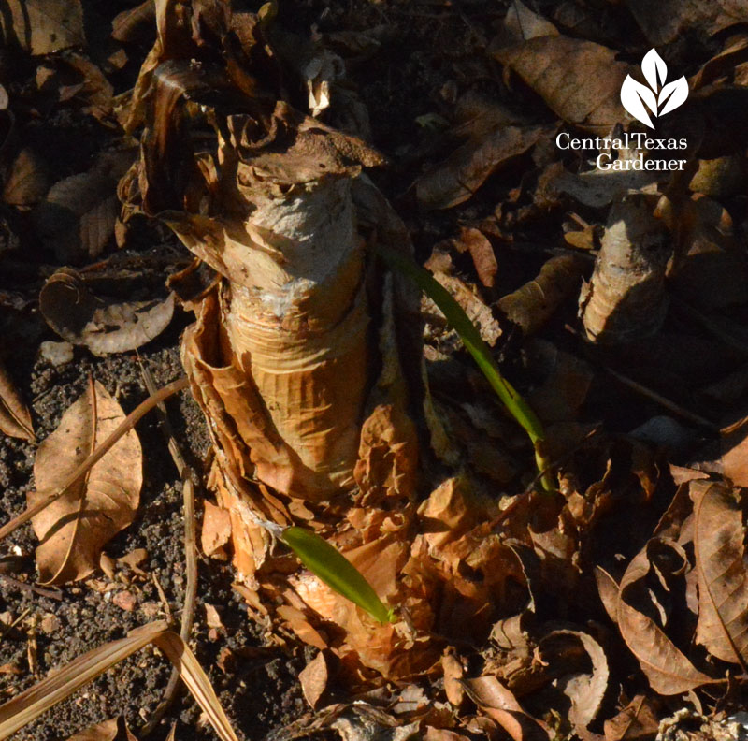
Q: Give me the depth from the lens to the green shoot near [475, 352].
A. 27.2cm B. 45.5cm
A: B. 45.5cm
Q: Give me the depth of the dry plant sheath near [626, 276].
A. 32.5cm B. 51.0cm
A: B. 51.0cm
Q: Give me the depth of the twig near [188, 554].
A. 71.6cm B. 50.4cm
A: B. 50.4cm
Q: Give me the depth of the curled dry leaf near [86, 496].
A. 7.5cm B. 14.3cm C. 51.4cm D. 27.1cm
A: C. 51.4cm
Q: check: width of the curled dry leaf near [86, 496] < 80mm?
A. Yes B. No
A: A. Yes
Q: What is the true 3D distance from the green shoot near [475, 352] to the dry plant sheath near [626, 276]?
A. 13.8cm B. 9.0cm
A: B. 9.0cm
